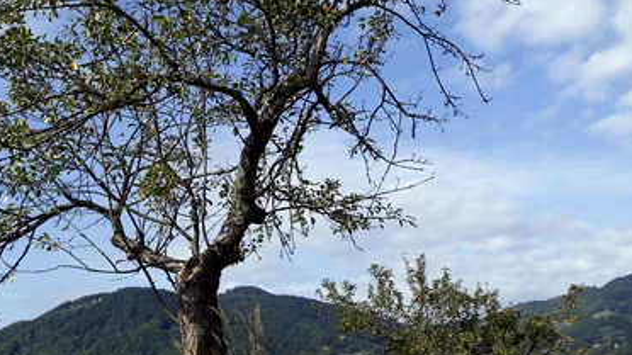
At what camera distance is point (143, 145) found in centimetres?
1276

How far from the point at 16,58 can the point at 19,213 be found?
2.42 meters

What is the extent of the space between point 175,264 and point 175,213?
810 millimetres

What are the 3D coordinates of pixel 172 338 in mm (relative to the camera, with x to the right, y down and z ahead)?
(-1980, 2300, 11239)

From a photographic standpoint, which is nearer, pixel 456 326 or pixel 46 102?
pixel 46 102

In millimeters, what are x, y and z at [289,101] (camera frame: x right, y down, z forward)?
(-366, -1197, 11806)

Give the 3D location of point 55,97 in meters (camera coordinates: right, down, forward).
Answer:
(-3.19, -1.01, 10.05)

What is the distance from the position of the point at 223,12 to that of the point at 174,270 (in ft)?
12.8

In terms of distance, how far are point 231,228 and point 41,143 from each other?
9.26 ft

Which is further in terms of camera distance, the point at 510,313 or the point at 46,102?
the point at 510,313

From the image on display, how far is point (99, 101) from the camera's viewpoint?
409 inches

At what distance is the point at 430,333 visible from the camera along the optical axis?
2595 cm

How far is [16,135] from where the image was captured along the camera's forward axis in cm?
989

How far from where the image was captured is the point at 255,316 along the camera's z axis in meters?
10.5

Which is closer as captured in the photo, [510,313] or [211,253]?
[211,253]

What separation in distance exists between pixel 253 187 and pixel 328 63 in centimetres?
215

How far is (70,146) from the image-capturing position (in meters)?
11.1

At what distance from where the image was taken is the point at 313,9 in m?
10.7

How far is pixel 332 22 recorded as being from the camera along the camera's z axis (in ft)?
35.3

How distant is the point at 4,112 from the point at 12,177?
81 centimetres

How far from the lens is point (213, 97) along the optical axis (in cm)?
1295
